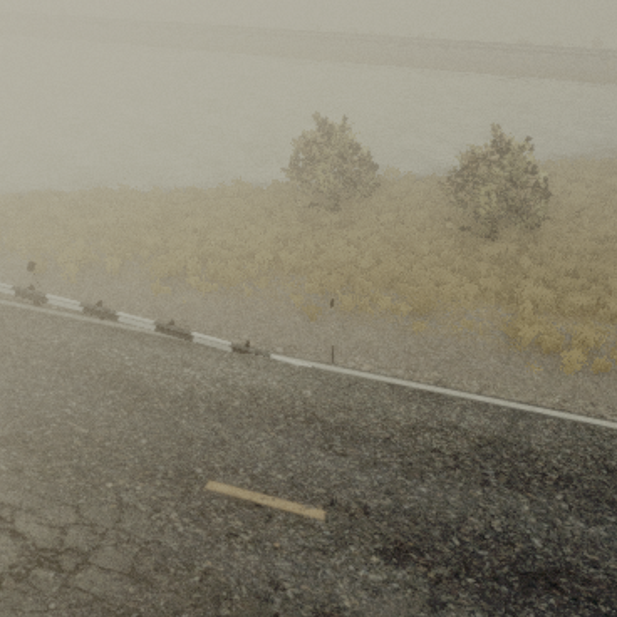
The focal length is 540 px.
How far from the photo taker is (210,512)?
9.44 metres

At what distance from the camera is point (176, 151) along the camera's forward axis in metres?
24.7

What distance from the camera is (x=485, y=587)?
26.6 ft

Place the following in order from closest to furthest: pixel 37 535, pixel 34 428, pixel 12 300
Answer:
pixel 37 535 < pixel 34 428 < pixel 12 300

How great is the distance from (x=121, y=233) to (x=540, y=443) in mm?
13998

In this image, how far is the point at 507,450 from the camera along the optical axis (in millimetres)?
10148

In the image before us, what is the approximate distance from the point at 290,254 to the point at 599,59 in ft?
90.9

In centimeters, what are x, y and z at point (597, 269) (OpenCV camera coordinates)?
(832, -115, 1487)

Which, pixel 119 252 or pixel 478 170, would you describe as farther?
pixel 119 252

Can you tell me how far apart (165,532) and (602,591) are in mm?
7038

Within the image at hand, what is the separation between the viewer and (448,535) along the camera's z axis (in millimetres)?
8815

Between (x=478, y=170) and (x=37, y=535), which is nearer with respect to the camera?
(x=37, y=535)

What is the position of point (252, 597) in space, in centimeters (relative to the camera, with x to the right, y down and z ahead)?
(-83, 441, 827)

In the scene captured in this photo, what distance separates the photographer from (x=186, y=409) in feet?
37.3

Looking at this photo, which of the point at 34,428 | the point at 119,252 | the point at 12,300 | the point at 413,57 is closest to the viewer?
the point at 34,428

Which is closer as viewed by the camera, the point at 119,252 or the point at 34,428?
the point at 34,428

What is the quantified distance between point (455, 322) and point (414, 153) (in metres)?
12.3

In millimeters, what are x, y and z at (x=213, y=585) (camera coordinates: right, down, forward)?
(-1446, 4302, 8453)
